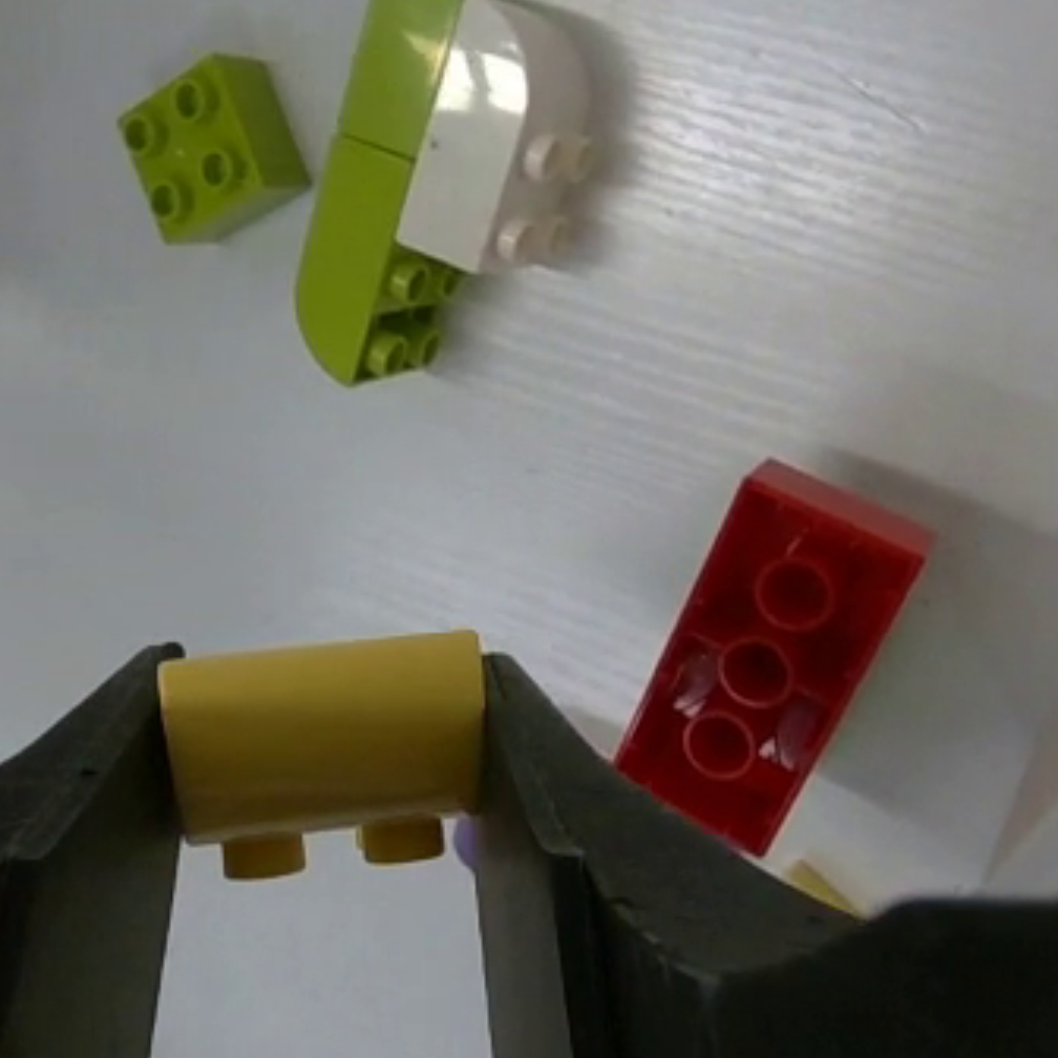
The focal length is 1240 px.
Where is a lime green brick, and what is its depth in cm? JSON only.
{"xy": [212, 146], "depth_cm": 26.9}
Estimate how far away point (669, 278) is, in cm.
24.8
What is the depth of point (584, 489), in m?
0.27
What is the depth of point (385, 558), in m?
0.30
